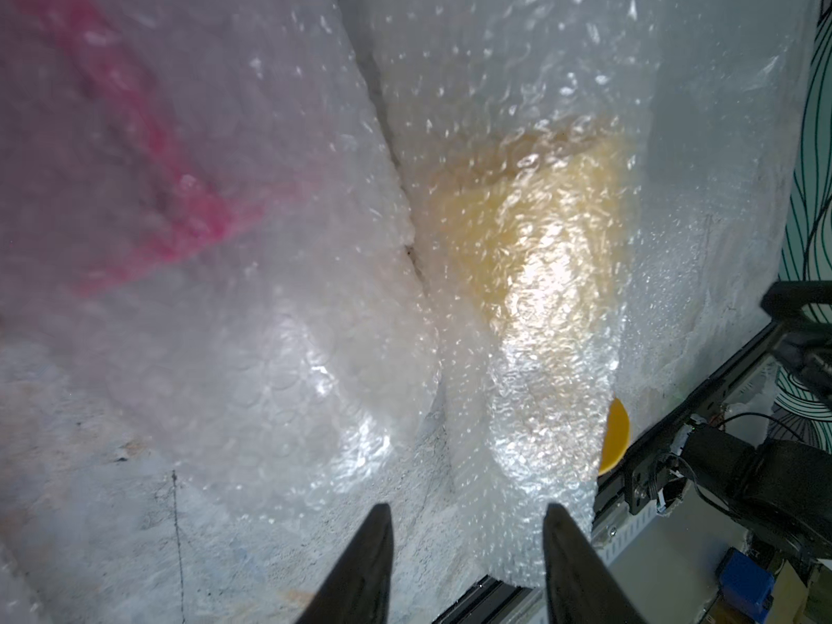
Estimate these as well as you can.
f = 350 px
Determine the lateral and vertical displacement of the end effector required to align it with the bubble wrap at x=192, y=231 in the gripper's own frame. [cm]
It's 6.4 cm to the left and 6.7 cm up.
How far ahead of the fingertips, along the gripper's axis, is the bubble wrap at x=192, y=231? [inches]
The bubble wrap at x=192, y=231 is 0.7 in ahead.
